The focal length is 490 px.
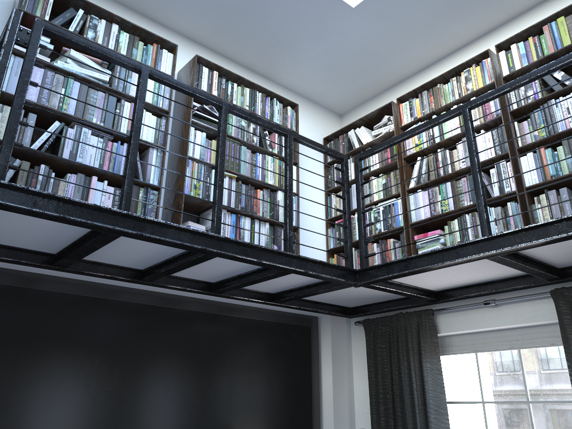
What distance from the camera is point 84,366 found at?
2951 mm

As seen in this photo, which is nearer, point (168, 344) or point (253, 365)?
point (168, 344)

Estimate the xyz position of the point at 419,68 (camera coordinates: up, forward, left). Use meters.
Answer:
(1.14, 4.49, -1.21)

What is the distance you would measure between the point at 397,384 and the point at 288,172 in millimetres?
1867

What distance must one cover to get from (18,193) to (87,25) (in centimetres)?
166

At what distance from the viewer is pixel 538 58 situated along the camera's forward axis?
3.36 meters

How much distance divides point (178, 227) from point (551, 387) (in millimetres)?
2565

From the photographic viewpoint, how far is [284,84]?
15.5 feet

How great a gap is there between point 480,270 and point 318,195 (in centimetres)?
180

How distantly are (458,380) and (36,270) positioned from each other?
2966 millimetres

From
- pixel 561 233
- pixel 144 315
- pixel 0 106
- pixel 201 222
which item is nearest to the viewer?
pixel 561 233

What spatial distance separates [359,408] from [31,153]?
3.12 metres

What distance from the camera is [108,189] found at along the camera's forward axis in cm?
299

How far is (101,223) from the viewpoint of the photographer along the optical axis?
2206 mm

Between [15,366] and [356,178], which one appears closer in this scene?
[15,366]

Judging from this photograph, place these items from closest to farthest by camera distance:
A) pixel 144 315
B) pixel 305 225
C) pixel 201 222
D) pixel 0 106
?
pixel 0 106 → pixel 144 315 → pixel 201 222 → pixel 305 225

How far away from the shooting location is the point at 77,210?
2.15m

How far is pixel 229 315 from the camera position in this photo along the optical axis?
3.72 metres

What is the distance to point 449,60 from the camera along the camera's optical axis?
4.29 metres

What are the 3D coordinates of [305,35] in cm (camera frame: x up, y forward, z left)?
(132, 410, -16)

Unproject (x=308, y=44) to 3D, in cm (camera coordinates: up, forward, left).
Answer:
(127, 420, -19)

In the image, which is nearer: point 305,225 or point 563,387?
point 563,387

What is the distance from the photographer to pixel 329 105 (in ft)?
16.6
